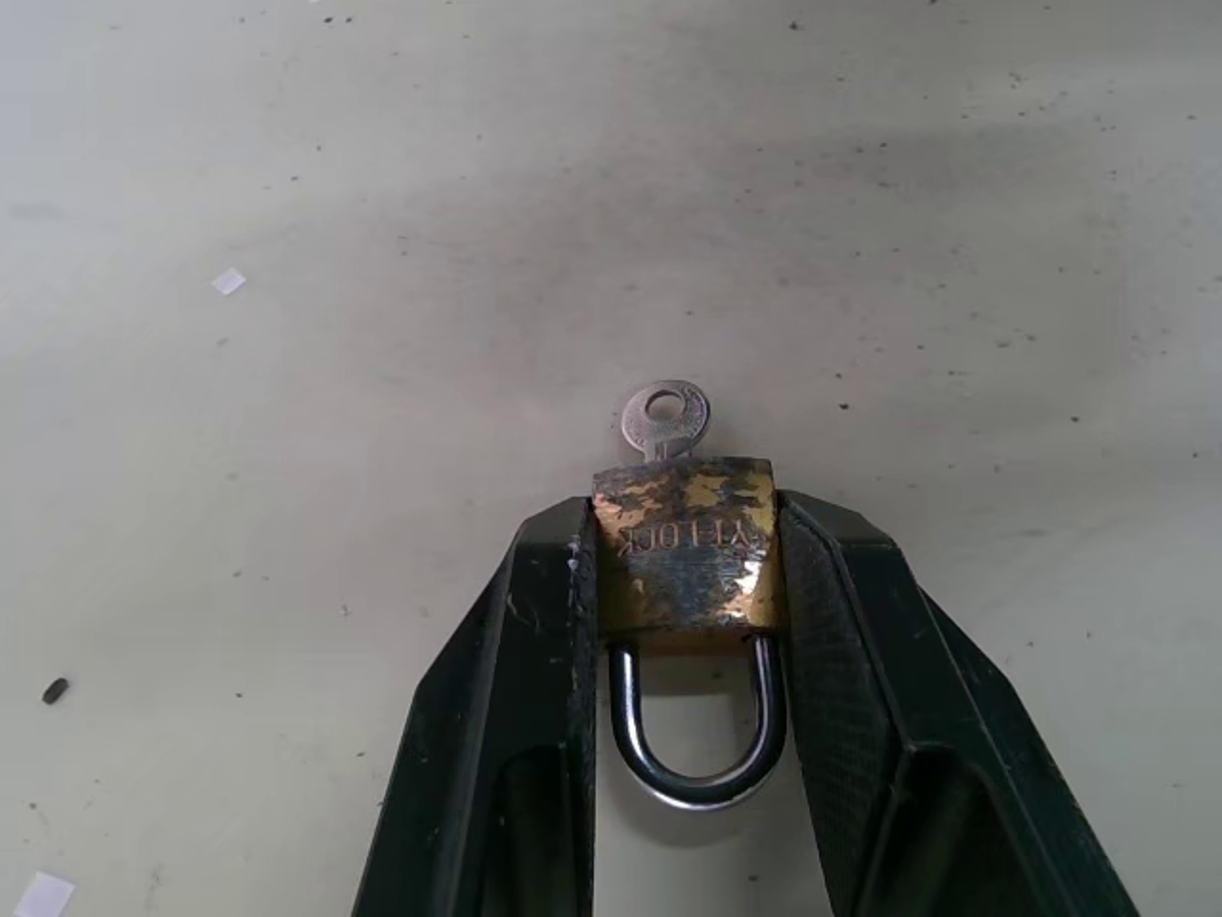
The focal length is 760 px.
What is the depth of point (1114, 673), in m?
0.093
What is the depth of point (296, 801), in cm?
9.3
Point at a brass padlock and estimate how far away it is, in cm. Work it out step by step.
Pixel: (690, 553)
Endpoints: (681, 382), (700, 808)
Size in the image = sqrt((700 - 681)**2 + (808 - 382)**2) = 426 px
Actual size ~ 5.4 cm
Depth = focal length * actual size / size in the image = 760 * 5.4 / 426 = 9.6 cm
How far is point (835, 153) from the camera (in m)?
0.132
